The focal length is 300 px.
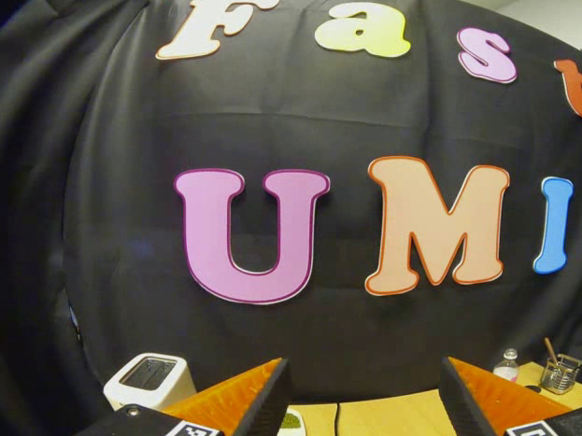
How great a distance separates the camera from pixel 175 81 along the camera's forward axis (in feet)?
1.908

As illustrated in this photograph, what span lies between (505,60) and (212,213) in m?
0.839

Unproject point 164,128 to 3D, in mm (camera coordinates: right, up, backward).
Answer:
(-281, 213, -577)

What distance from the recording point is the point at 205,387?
589mm

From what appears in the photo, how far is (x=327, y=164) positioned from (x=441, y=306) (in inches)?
16.22

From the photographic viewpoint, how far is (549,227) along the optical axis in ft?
1.734

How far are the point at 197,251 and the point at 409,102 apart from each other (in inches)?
21.48

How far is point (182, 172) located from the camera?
572 mm

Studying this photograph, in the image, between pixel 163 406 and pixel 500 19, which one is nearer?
pixel 163 406

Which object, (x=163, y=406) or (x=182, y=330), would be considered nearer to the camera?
(x=163, y=406)

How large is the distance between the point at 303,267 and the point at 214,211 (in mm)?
208

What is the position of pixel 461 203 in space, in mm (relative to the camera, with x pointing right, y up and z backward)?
(335, 37, -522)

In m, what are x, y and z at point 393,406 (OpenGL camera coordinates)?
(0.201, -0.487, -0.518)

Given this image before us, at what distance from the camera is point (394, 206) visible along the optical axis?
52.3cm

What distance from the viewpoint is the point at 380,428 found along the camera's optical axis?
1.459 feet

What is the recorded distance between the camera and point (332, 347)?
1.846 feet

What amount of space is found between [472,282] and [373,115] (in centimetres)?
45.4

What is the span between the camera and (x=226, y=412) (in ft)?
0.293

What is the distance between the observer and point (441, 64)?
0.543m

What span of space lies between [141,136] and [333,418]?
0.795 metres

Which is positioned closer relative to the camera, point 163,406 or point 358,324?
point 163,406
